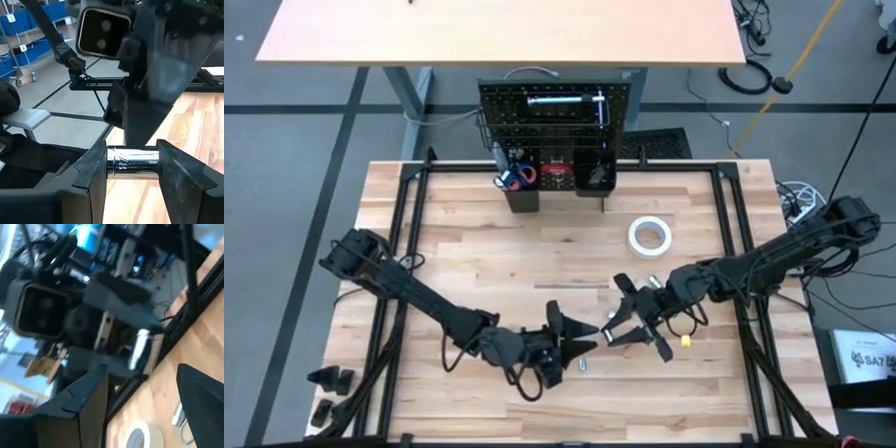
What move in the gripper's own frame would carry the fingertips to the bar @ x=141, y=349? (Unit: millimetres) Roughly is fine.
3 millimetres to the left, 8 millimetres up and 15 millimetres forward.

